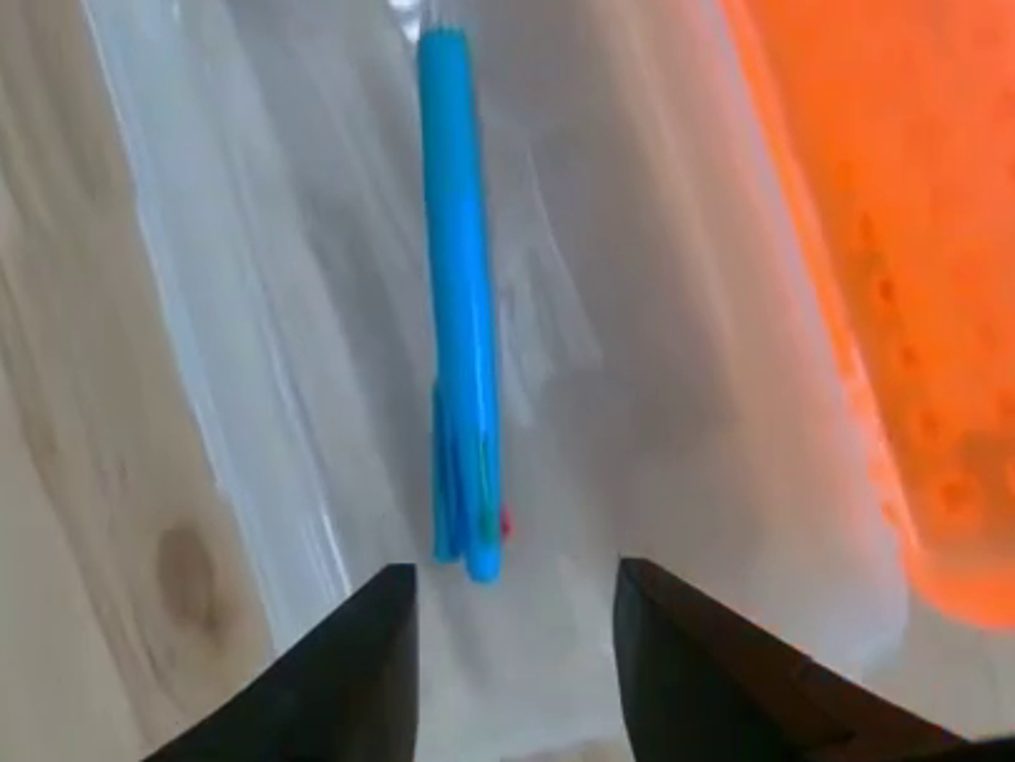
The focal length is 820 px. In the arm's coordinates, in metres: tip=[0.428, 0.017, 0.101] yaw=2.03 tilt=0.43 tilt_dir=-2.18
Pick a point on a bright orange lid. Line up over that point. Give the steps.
Bright orange lid: at (998, 127)
Going straight down, the gripper lands at: (559, 533)
Offset right in the image ≈ 0.100 m
Offset up in the image ≈ 0.096 m
Image right, in the arm's axes = (cos(yaw), sin(yaw)) = (cos(2.03), sin(2.03)) = (-0.443, 0.896)
Image up, in the arm's axes = (-sin(yaw), cos(yaw)) = (-0.896, -0.443)
Move = offset right × image right + offset up × image up = 0.100 × (-0.443, 0.896) + 0.096 × (-0.896, -0.443) = (-0.130, 0.047) m
Target = tip + move = (0.428, 0.017) + (-0.130, 0.047) = (0.298, 0.064) m
Distance to move = √((-0.130)² + 0.047²) = 0.138 m
Lined up already (within 0.02 m)? 0.138 ≥ 0.02, so no
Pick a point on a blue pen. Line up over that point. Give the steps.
Blue pen: at (466, 469)
Going straight down, the gripper lands at: (559, 533)
Offset right in the image ≈ -0.021 m
Offset up in the image ≈ 0.016 m
Image right, in the arm's axes = (cos(yaw), sin(yaw)) = (cos(2.03), sin(2.03)) = (-0.443, 0.896)
Image up, in the arm's axes = (-sin(yaw), cos(yaw)) = (-0.896, -0.443)
Move = offset right × image right + offset up × image up = -0.021 × (-0.443, 0.896) + 0.016 × (-0.896, -0.443) = (-0.005, -0.026) m
Target = tip + move = (0.428, 0.017) + (-0.005, -0.026) = (0.423, -0.009) m
Distance to move = √((-0.005)² + (-0.026)²) = 0.026 m
Lined up already (within 0.02 m)? 0.026 ≥ 0.02, so no
